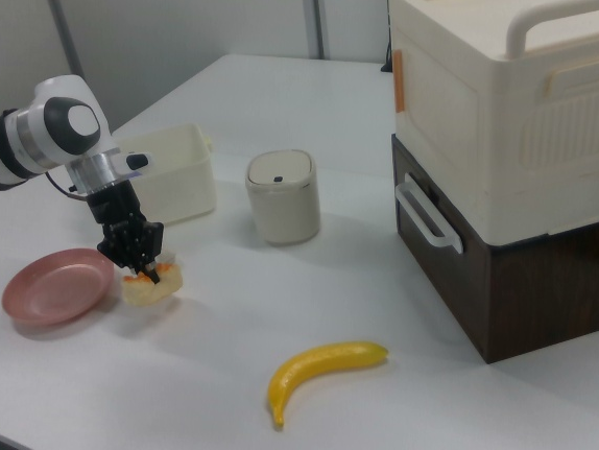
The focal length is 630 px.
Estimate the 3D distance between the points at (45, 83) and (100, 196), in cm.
19.0
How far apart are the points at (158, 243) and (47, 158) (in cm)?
22.8
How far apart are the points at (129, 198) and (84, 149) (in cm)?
12.1
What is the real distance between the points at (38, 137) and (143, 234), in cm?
23.6
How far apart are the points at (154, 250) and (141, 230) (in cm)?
4.1
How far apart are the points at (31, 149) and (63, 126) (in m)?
0.05
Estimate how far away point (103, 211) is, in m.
1.00
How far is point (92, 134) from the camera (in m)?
0.94
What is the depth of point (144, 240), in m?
1.05
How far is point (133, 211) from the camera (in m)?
1.02
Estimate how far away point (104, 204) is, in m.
1.00
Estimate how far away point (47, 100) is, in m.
0.90
